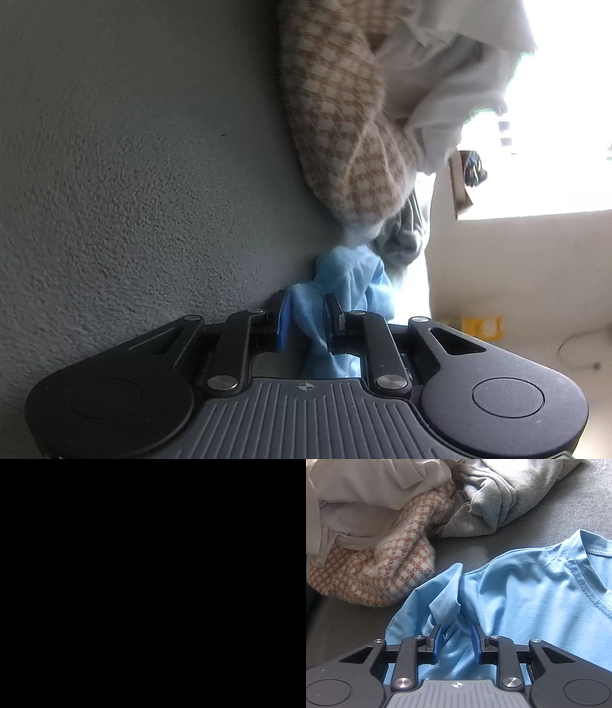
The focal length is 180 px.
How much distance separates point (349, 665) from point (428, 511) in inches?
8.35

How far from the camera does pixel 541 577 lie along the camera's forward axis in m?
0.164

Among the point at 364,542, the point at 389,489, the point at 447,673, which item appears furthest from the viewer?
the point at 364,542

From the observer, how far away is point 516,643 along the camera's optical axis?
14.6 cm

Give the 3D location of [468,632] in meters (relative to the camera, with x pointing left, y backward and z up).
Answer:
(-0.009, -0.169, -0.045)

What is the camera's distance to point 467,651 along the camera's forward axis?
0.486 feet

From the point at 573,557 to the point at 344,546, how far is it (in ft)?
1.075

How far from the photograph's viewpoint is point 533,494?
200 millimetres

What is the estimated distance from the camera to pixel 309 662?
303mm

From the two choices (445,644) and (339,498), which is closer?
(445,644)

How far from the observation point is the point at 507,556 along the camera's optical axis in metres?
0.178

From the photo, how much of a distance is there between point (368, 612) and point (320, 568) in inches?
4.88

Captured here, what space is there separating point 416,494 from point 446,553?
4.04 inches

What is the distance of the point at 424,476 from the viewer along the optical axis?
0.791 feet

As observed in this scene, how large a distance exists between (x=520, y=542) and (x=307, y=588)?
0.486 meters

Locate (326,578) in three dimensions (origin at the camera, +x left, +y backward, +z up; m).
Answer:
(0.233, -0.268, 0.008)

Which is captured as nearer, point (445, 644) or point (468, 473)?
point (445, 644)

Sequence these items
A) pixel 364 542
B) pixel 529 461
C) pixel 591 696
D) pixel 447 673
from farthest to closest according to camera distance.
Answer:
pixel 364 542, pixel 529 461, pixel 447 673, pixel 591 696

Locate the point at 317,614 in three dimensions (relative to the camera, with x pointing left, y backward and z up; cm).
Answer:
(36.8, -37.6, -8.0)

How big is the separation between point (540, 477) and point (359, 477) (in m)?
0.259

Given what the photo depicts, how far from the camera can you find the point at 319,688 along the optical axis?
0.153ft

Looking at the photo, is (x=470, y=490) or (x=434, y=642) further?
(x=470, y=490)

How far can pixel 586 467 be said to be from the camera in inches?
8.15
